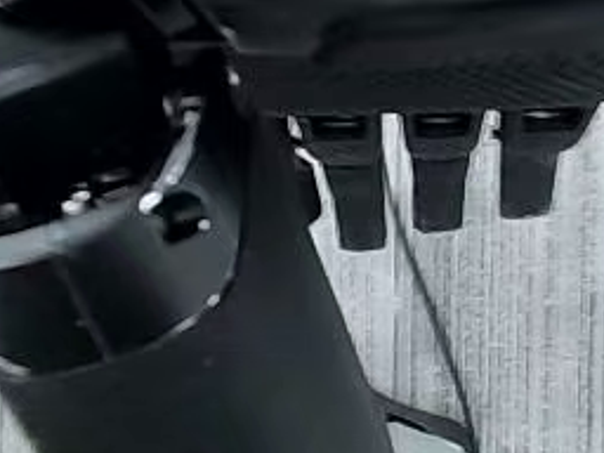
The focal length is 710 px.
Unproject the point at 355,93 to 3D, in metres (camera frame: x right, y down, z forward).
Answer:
(0.005, -0.013, 0.071)

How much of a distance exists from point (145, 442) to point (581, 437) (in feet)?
1.701

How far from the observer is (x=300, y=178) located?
0.093 metres

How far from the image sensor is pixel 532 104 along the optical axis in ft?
0.237

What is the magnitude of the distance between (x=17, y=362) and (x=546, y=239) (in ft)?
1.674

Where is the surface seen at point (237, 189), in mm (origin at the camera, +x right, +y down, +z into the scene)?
(-6, -4, 74)

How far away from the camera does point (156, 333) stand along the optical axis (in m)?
0.071

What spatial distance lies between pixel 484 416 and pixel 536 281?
11.3 centimetres

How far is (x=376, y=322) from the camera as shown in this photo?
55.8cm

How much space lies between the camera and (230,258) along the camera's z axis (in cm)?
7.4

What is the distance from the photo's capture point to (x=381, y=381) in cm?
55.4

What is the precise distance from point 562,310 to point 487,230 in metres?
0.085

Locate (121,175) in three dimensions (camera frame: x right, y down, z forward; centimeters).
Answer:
(-1.6, -0.4, 6.9)

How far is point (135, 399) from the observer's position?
0.073m

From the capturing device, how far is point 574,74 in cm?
6.4

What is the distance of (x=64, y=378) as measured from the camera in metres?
0.072

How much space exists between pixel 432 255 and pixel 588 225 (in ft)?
0.395
